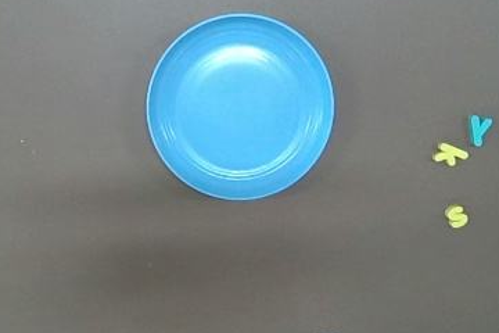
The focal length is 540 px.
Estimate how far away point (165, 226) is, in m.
0.61
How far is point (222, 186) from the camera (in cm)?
58.6
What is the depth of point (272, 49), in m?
0.57
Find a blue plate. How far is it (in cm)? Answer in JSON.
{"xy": [240, 108], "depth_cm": 58.5}
